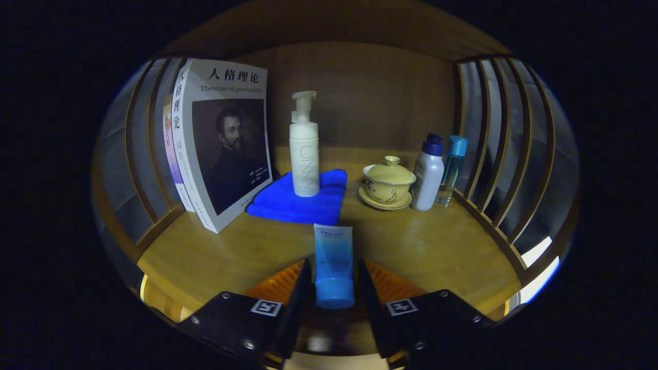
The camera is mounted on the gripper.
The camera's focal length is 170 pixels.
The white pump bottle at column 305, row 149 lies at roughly 220 millimeters from the camera.
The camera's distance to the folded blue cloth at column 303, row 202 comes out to 233 millimeters.
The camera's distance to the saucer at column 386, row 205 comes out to 234 millimeters.
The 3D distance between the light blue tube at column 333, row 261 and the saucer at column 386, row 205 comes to 137 millimeters.
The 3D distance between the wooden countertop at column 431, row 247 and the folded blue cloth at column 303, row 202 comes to 186 millimeters.
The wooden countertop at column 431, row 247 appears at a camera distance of 175 millimeters.
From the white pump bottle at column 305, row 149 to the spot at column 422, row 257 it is 216 millimeters.
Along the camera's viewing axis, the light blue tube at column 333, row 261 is 129 millimeters out.
